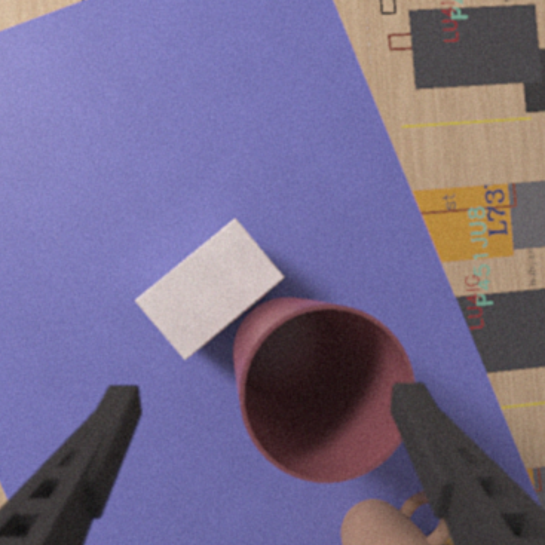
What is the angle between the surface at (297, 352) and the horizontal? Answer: roughly 0°
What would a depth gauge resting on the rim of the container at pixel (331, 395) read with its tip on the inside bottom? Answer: roughly 151 millimeters
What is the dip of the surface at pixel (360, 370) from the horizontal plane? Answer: roughly 89°
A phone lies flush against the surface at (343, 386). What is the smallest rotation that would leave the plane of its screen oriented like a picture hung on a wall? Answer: roughly 1°
